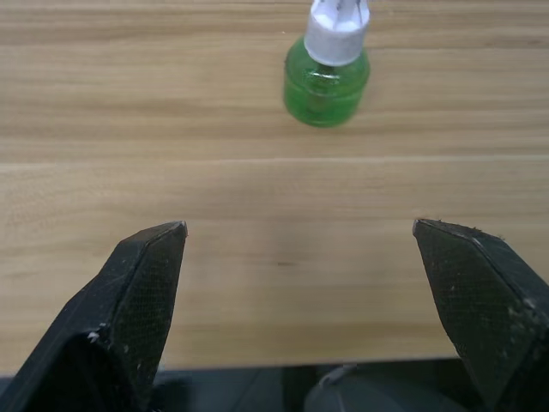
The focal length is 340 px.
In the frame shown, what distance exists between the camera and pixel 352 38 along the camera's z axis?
0.139 meters

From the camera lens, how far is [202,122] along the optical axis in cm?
18.3

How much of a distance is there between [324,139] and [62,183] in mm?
137

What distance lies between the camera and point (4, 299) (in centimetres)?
14.3

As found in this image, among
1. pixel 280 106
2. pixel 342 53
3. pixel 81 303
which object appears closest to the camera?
pixel 81 303

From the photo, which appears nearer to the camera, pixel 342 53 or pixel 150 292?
pixel 150 292

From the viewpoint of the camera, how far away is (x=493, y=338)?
0.065 m

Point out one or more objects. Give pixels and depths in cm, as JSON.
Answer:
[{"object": "bottle", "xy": [328, 66], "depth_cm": 15.1}]

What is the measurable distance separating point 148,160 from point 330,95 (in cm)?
9.7

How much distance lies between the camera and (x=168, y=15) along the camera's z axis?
218 mm

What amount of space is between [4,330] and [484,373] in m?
0.172

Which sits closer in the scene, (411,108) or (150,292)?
(150,292)

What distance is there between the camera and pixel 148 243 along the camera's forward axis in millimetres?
75

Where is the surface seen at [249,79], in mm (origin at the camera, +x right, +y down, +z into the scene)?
(-14, -73, 195)

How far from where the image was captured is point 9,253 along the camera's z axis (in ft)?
0.493

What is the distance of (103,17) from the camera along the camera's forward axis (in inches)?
8.52

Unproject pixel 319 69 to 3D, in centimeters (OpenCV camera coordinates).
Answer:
(2.1, -6.2, 15.4)

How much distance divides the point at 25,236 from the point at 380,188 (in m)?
0.173
